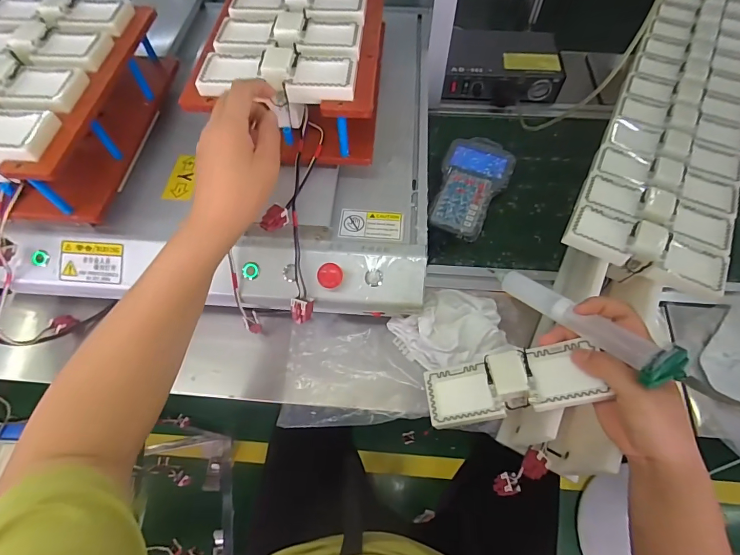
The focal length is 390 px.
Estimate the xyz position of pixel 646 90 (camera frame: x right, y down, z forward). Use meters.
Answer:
(0.365, -0.246, 0.508)

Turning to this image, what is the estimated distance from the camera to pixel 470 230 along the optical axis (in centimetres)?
58.7

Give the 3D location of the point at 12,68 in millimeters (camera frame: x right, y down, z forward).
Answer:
(-375, -219, 403)

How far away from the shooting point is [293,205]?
0.44 m

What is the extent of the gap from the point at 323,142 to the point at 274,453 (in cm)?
59.3

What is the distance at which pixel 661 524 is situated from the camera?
329 millimetres

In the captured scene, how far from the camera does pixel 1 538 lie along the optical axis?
0.22 m

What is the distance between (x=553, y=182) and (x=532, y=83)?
188 millimetres

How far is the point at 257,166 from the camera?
1.125 ft

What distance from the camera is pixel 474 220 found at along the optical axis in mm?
592

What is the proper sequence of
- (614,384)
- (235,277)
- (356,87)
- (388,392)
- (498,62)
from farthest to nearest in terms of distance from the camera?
1. (498,62)
2. (388,392)
3. (235,277)
4. (356,87)
5. (614,384)

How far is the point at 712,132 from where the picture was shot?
1.517 ft

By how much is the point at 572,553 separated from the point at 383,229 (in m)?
1.14

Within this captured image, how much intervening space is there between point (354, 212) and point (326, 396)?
0.24 meters

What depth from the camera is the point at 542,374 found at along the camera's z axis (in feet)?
1.16

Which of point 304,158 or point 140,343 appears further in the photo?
point 304,158

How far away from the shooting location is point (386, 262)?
0.45 meters

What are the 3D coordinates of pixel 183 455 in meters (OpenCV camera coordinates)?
(-0.515, 0.491, 1.062)

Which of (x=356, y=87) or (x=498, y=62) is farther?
(x=498, y=62)

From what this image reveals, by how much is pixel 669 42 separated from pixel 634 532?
62.1 cm

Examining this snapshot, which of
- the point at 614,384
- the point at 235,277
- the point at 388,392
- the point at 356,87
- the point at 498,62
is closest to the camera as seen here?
the point at 614,384

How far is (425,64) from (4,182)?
0.56 m

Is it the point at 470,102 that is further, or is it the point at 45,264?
the point at 470,102
